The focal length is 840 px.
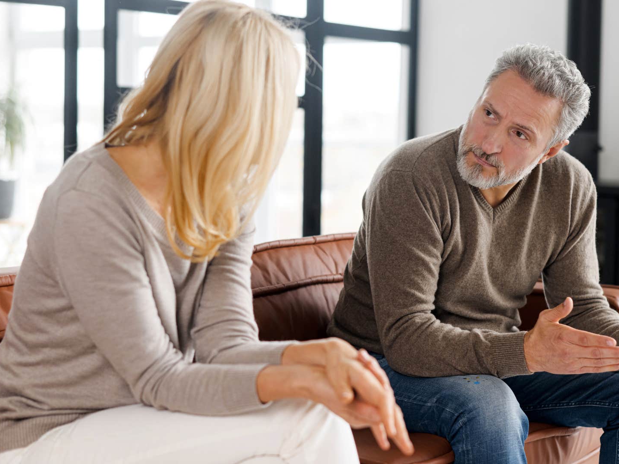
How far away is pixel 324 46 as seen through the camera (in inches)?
155

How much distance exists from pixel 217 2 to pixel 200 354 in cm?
59

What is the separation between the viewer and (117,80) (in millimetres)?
3130

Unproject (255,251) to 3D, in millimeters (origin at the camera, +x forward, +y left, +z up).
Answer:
(2227, 141, -52)

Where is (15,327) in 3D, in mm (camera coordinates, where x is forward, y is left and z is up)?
(1363, 472, -153)

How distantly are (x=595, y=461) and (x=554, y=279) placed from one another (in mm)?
501

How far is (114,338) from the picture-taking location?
1.27 meters

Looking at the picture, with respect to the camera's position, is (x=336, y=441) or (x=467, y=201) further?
(x=467, y=201)

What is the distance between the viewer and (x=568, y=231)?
6.78 feet

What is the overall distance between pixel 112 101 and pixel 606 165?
8.05 feet

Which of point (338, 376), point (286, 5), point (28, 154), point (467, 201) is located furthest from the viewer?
point (286, 5)

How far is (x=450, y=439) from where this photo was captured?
1728 mm

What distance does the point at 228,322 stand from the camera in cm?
146

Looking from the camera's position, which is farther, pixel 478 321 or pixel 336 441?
pixel 478 321

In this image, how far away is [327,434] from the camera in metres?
1.24

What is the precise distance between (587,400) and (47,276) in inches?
49.6

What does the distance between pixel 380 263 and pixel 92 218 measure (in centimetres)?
75

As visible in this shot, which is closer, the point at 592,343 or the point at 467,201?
the point at 592,343

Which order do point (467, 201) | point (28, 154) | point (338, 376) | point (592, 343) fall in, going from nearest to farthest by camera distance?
point (338, 376)
point (592, 343)
point (467, 201)
point (28, 154)

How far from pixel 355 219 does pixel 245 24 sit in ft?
9.78

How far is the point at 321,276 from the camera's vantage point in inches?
91.0

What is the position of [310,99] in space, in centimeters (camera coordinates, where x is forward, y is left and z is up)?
(384, -1, 61)

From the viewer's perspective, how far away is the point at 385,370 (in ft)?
6.18
